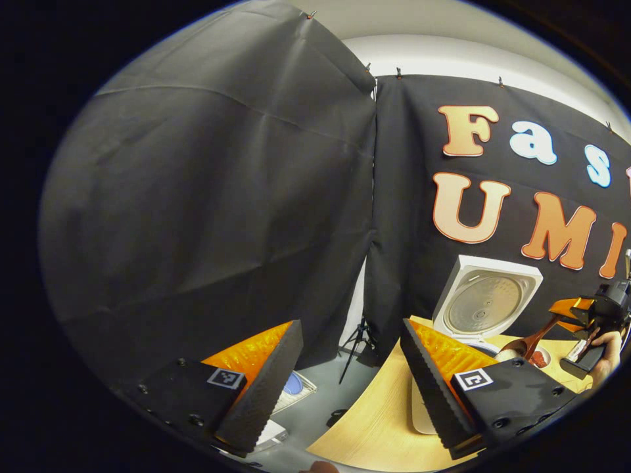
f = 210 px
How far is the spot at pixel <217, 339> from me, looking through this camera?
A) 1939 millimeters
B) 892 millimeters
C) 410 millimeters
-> C
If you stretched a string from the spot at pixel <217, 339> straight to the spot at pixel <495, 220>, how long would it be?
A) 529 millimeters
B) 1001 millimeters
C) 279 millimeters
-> B
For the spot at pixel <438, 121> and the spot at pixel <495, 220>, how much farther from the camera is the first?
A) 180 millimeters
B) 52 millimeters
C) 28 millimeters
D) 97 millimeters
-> D
